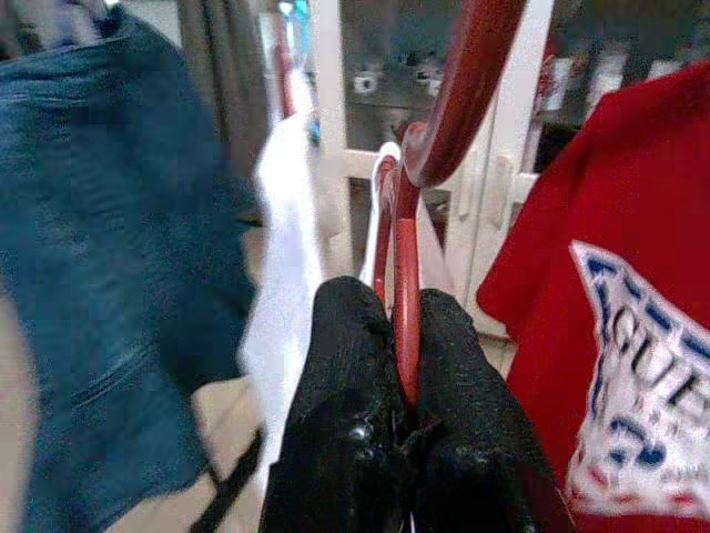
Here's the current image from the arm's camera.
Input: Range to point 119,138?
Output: 33.1 cm.
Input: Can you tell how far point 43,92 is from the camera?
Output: 27.3 cm.
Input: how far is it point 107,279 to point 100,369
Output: 6.1 cm.
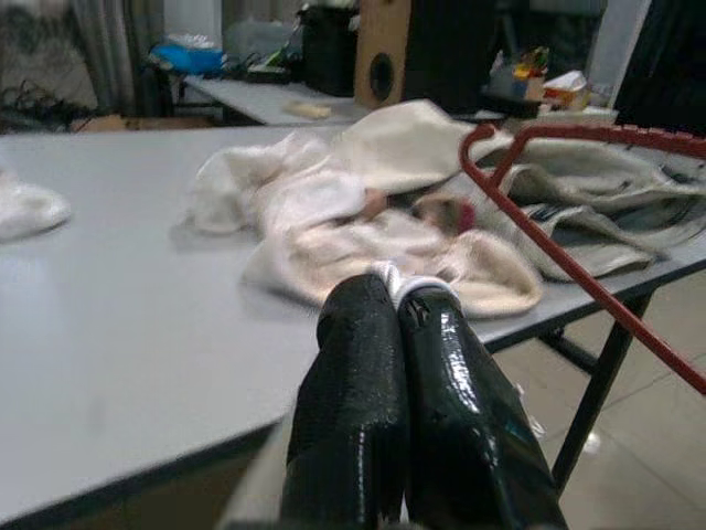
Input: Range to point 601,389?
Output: 72.8 cm.
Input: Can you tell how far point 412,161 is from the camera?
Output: 54.3 cm.
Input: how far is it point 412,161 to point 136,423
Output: 41.0 cm.
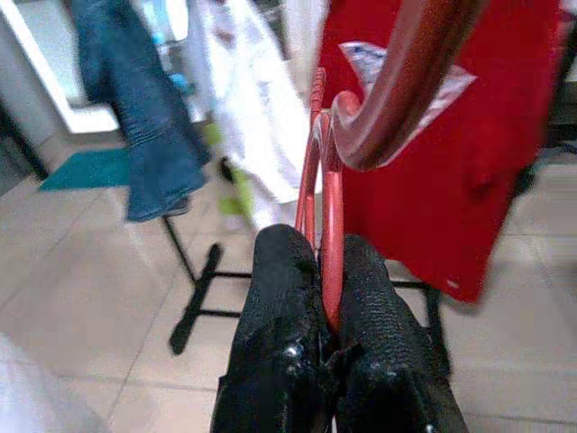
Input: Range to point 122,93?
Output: 52.6 cm.
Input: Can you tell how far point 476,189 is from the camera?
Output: 57.3 cm.
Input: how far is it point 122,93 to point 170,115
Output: 7.9 cm.
